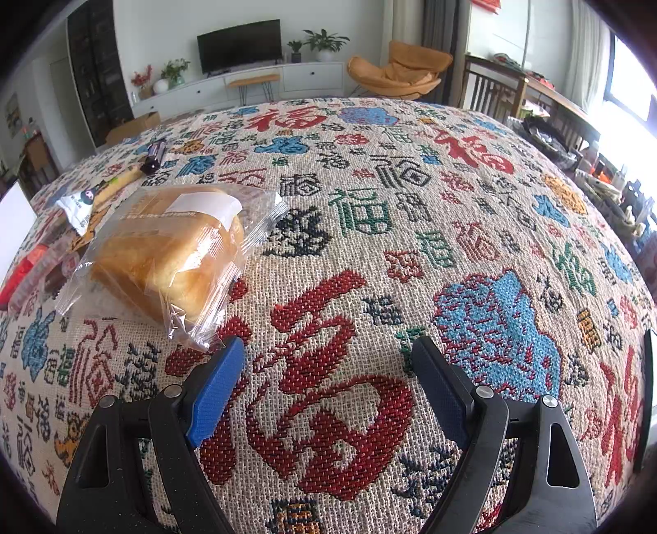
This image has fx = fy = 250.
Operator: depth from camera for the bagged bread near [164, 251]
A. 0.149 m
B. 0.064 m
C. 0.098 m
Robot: C
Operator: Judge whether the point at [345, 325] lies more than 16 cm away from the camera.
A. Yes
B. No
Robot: B
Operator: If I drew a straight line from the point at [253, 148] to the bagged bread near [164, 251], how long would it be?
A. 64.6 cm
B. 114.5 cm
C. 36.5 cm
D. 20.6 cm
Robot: D
